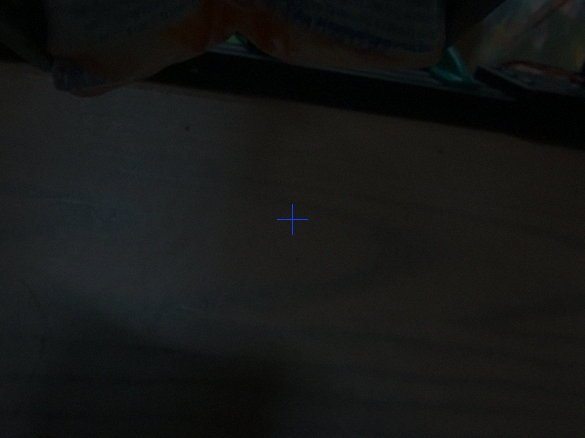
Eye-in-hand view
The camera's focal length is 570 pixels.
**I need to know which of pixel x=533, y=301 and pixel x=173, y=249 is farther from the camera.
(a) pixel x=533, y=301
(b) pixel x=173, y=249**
(a)

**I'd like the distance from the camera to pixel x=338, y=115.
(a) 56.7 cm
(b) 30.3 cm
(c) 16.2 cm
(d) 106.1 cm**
(b)

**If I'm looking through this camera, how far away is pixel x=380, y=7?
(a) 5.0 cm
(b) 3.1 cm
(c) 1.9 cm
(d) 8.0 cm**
(d)

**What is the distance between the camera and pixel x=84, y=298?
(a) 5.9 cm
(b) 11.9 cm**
(b)

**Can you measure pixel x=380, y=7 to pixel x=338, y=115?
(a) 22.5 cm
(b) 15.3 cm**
(a)

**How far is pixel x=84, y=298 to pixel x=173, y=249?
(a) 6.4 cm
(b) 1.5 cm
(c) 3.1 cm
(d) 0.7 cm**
(c)

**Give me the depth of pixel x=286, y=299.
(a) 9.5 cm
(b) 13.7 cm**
(b)

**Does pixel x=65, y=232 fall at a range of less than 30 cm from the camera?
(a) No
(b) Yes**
(b)

